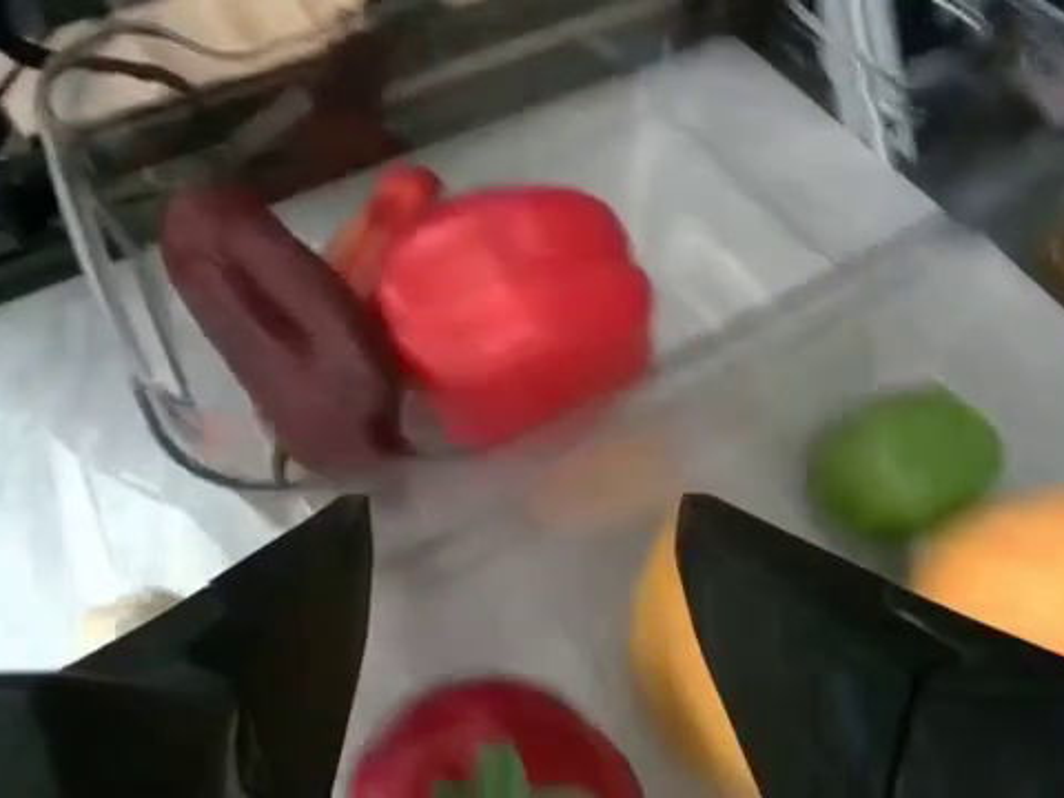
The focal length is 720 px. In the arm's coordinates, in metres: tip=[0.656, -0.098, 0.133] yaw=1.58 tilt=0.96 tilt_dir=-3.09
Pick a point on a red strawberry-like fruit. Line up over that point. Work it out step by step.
Red strawberry-like fruit: pixel (486, 745)
Spot straight below the gripper: (519, 707)
Error right in the image ~ -0.007 m
Error up in the image ~ -0.021 m
Image right, in the arm's axes = (cos(yaw), sin(yaw)) = (cos(1.58), sin(1.58)) = (-0.009, 1.000)
Image up, in the arm's axes = (-sin(yaw), cos(yaw)) = (-1.000, -0.009)
Move = error right * image right + error up * image up = -0.007 * (-0.009, 1.000) + (-0.021) * (-1.000, -0.009) = (0.021, -0.007) m
Goal = tip + move = (0.656, -0.098) + (0.021, -0.007) = (0.677, -0.105) m
Distance to move = sqrt(0.021**2 + (-0.007)**2) = 0.022 m
Already lined up (within 0.02 m)? 0.022 >= 0.02, so no
